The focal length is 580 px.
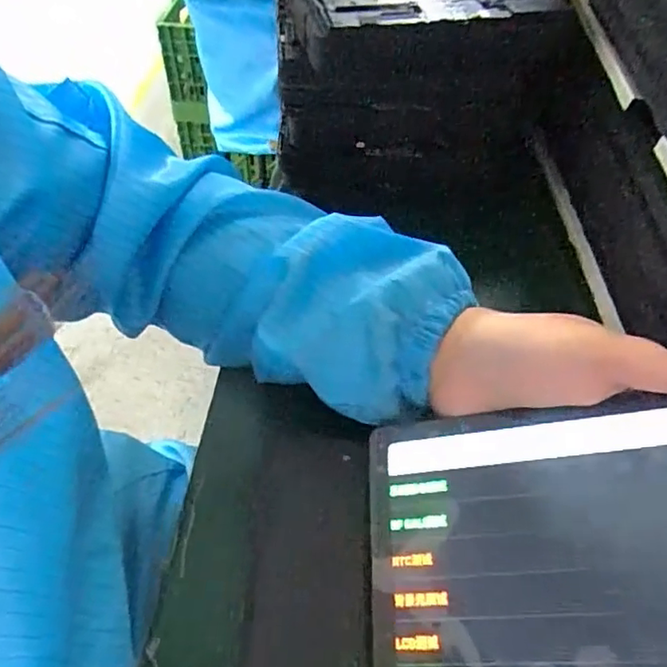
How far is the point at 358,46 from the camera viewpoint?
31.4 centimetres

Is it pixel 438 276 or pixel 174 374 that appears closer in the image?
pixel 438 276

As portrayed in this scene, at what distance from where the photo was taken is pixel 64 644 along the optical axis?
9.17 inches

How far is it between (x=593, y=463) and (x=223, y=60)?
841mm

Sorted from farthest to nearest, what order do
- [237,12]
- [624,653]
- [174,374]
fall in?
[174,374] → [237,12] → [624,653]

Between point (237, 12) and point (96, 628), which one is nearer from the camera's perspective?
point (96, 628)

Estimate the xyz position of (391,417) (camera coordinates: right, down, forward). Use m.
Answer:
(0.027, 0.038, 0.277)

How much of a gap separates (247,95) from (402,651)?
2.837ft

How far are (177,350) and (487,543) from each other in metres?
1.028

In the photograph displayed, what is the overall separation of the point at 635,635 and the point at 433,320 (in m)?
0.129

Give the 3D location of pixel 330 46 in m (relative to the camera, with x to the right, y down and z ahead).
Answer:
(-0.002, -0.163, 0.316)

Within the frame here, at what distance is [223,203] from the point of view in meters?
0.297

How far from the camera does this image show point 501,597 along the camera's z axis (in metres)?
0.218

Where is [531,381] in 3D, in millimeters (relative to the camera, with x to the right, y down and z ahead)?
(80, 18, 239)

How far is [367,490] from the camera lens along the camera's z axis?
0.257m

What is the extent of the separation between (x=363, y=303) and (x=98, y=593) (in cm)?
16.9

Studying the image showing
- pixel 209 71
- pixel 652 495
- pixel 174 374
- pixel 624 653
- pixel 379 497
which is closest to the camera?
pixel 624 653

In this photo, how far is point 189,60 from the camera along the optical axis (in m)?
1.204

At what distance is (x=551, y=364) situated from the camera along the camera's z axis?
0.234 m

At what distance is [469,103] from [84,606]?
0.335m

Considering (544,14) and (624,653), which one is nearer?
(624,653)

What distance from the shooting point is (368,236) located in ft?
0.896

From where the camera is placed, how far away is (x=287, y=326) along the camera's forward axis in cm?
26.4
